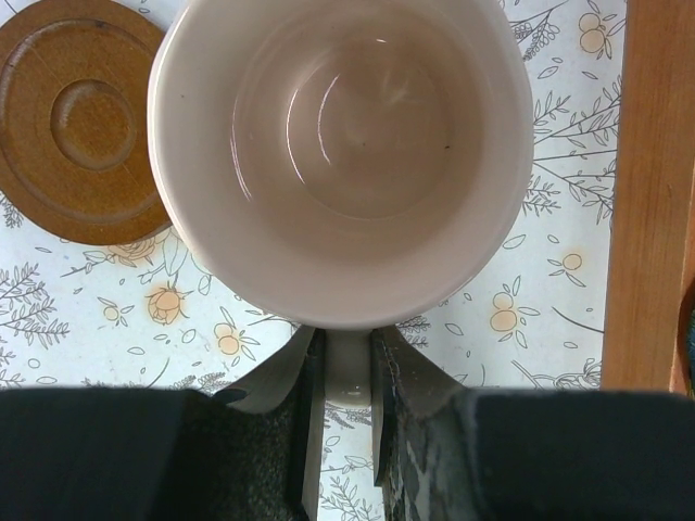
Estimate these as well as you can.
Need the closer of the surface at [679, 192] and the surface at [1, 372] to the camera. Answer: That's the surface at [679, 192].
So how far away from us is the surface at [204, 217] in this picture? Answer: The surface at [204, 217] sits about 106 millimetres away.
Could you figure out which of the surface at [660, 444] and the surface at [253, 399] is farther away? Answer: My answer is the surface at [253, 399].
